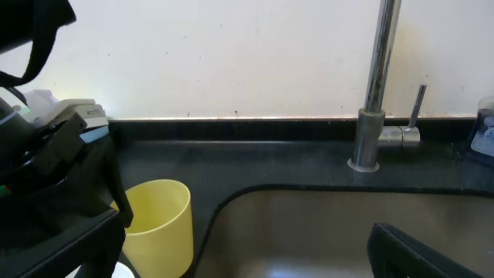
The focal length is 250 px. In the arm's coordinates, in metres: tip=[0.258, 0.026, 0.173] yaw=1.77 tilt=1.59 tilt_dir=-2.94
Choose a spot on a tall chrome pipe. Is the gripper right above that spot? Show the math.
Tall chrome pipe: at (377, 85)
Where the gripper would land: below the picture
Gap right in the picture ≈ 0.170 m
Gap up in the picture ≈ 0.272 m
Picture right, in the arm's axes = (cos(yaw), sin(yaw)) = (cos(1.77), sin(1.77)) = (-0.198, 0.980)
Picture up, in the arm's axes = (-sin(yaw), cos(yaw)) = (-0.980, -0.198)
Move = gap right × picture right + gap up × picture up = 0.170 × (-0.198, 0.980) + 0.272 × (-0.980, -0.198) = (-0.300, 0.113) m
New position = tip + move = (0.258, 0.026) + (-0.300, 0.113) = (-0.042, 0.139) m
Length of the move = √((-0.300)² + 0.113²) = 0.321 m
Lined up (within 0.02 m)? 0.321 ≥ 0.02, so no
